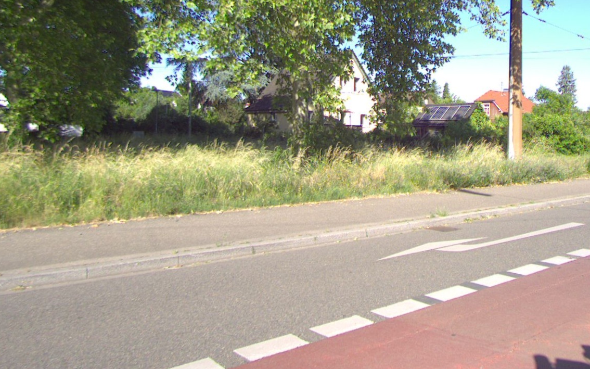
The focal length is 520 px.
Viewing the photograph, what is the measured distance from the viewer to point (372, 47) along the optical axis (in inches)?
766

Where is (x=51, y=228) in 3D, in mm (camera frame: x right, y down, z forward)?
(-3369, 559, 7743)

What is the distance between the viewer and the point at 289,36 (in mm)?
10421

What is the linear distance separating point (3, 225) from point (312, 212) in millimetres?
4584

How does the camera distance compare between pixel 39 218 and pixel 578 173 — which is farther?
pixel 578 173

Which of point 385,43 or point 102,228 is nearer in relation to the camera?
point 102,228

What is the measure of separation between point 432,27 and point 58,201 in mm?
12140

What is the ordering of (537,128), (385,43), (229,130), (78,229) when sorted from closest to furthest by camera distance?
(78,229), (385,43), (537,128), (229,130)

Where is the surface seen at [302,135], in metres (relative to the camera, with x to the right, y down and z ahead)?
(0.22, -1.33, 14.38)

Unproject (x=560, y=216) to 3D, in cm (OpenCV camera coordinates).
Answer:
(513, 62, 956)

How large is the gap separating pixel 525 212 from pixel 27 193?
8833 millimetres

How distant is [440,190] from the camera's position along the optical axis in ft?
40.4

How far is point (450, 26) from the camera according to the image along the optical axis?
14.2m

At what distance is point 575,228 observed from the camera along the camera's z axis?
27.4 feet

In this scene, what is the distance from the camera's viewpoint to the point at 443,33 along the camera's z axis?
14.7 m

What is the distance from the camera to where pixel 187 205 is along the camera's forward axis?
9.03m

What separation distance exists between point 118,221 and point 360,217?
381 centimetres

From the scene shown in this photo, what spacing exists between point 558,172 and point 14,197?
14.5 metres

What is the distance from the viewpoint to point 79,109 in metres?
19.1

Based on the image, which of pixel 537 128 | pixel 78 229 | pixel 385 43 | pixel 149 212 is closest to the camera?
pixel 78 229

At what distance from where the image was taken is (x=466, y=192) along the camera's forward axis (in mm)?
12063

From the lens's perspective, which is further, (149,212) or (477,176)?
(477,176)

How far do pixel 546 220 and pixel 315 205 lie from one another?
4.24m
